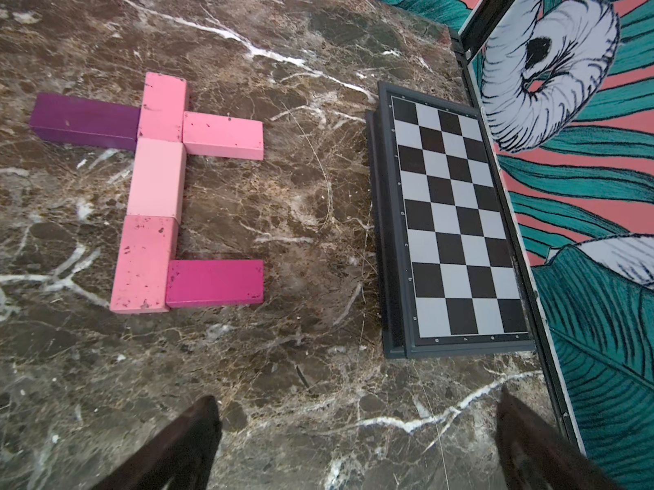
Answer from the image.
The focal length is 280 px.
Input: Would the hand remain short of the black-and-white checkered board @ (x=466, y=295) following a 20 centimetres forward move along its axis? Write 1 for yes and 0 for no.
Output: 0
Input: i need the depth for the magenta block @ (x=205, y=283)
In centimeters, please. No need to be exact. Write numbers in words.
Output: nineteen centimetres
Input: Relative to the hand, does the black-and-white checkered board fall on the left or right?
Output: right
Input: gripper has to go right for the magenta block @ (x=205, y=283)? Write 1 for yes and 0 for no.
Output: 0
